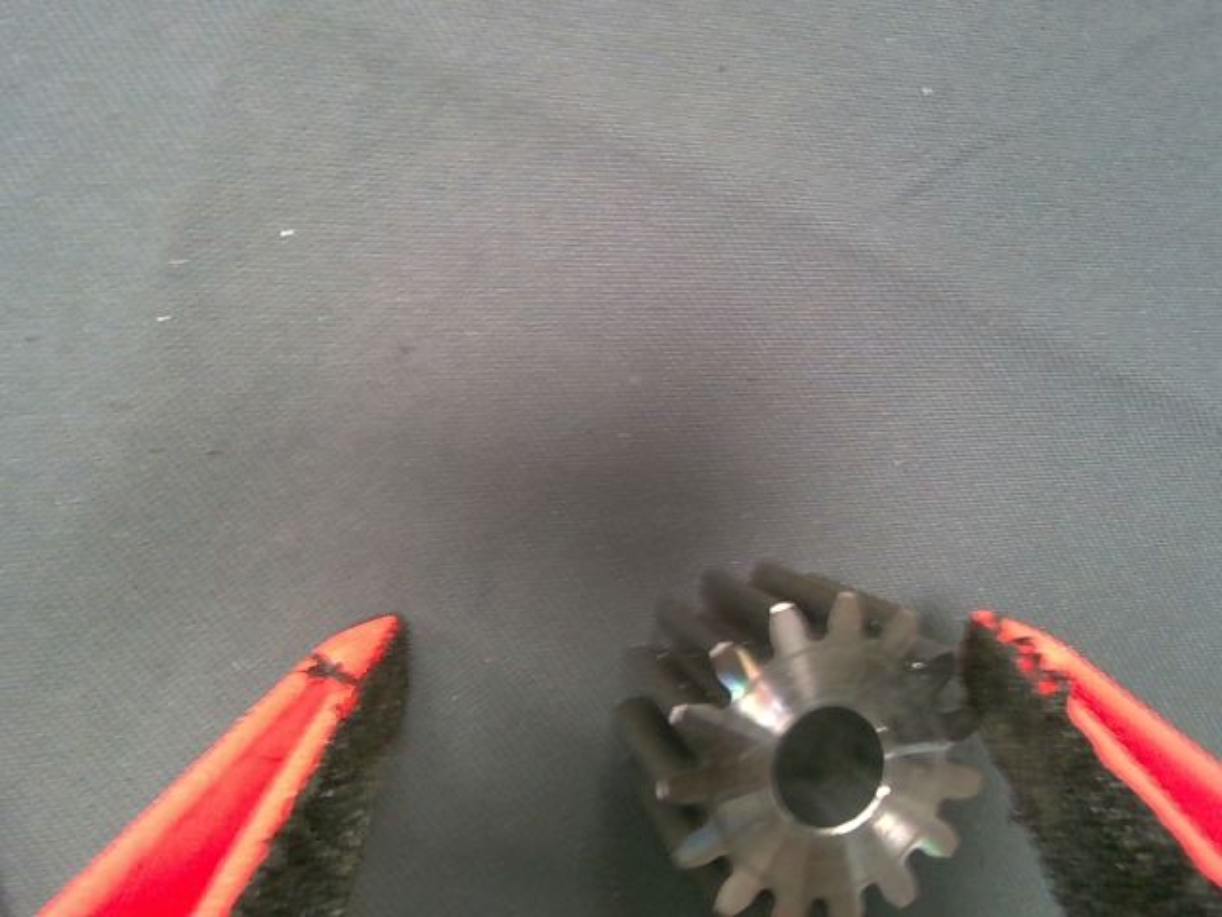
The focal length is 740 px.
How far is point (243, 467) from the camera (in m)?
0.097
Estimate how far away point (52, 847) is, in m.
0.092
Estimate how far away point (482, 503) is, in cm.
10.4
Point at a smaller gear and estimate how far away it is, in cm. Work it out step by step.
Location: (812, 767)
Endpoints: (645, 775), (957, 708)
Size in pixels = √((957 - 645)² + (775 - 708)²) = 319 px
Actual size ≈ 3.9 cm
Depth = focal length · actual size / size in pixels = 740 · 3.9 / 319 = 9.0 cm
